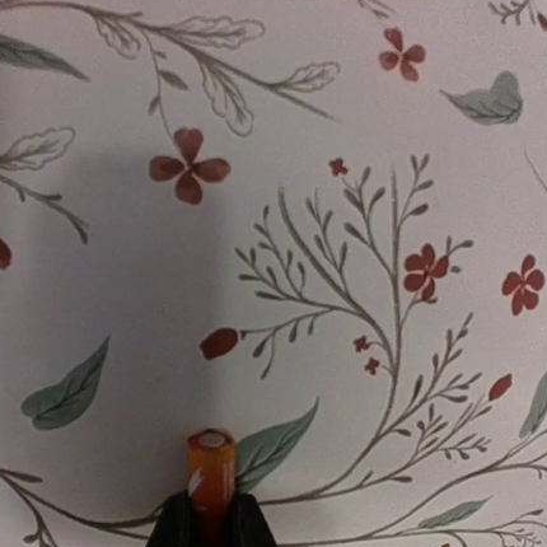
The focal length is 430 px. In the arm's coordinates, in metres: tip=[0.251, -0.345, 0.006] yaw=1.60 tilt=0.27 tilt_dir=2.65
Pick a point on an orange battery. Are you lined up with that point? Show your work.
Orange battery: at (211, 447)
Going straight down, the gripper lands at: (211, 515)
Offset right in the image ≈ 0.000 m
Offset up in the image ≈ 0.021 m
Image right, in the arm's axes = (cos(yaw), sin(yaw)) = (cos(1.60), sin(1.60)) = (-0.029, 1.000)
Image up, in the arm's axes = (-sin(yaw), cos(yaw)) = (-1.000, -0.029)
Move = offset right × image right + offset up × image up = 0.000 × (-0.029, 1.000) + 0.021 × (-1.000, -0.029) = (-0.021, -0.001) m
New position = tip + move = (0.251, -0.345) + (-0.021, -0.001) = (0.230, -0.346) m
Distance to move = √((-0.021)² + (-0.001)²) = 0.021 m
Lined up (within 0.02 m)? 0.021 ≥ 0.02, so no
